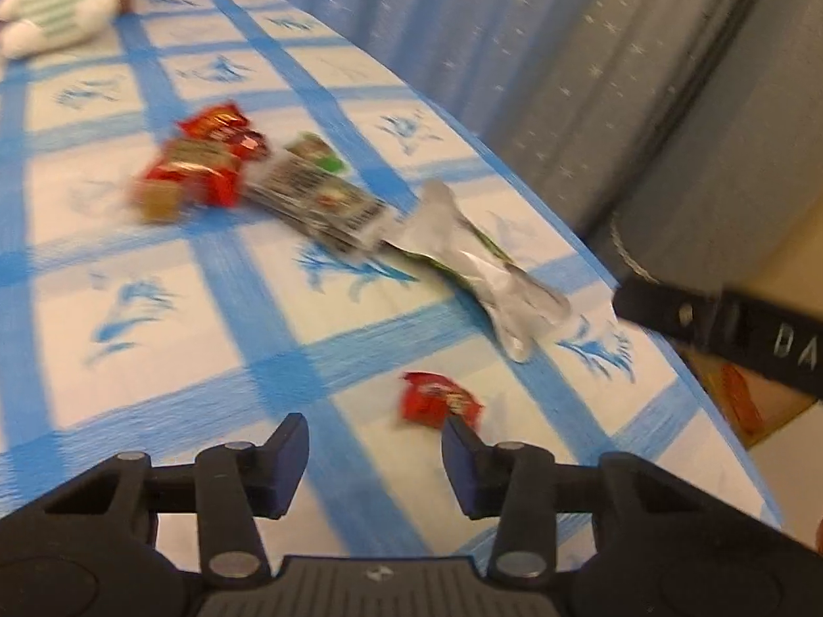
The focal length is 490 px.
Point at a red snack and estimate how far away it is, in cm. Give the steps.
Pixel: (433, 395)
Edges: (434, 427), (446, 378)
Span in pixels = √((446 - 434)² + (427 - 378)²) = 50 px
Real span ≈ 2.2 cm
Distance from the camera = focal length · real span / span in pixels = 490 · 2.2 / 50 = 21.6 cm
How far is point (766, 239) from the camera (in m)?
0.88
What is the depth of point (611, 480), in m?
0.08
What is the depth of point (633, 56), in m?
0.89
